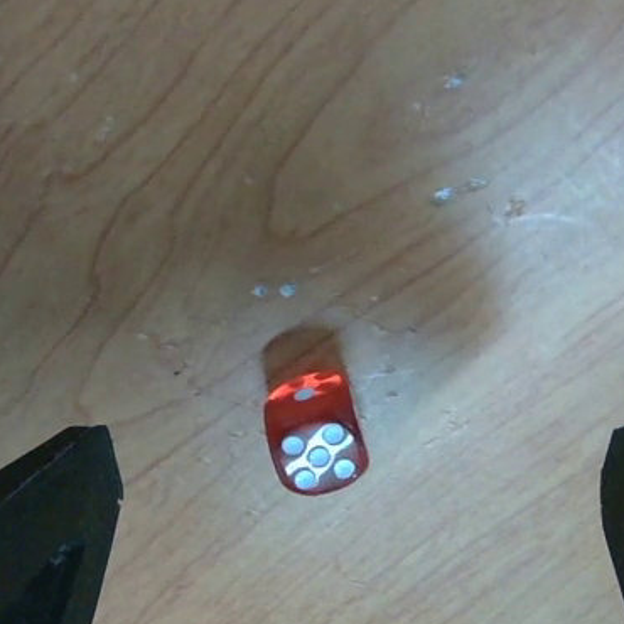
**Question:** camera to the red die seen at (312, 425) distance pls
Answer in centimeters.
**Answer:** About 11.0 cm from the camera.

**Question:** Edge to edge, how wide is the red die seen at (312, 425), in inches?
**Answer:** Around 0.6 in, I'd say.

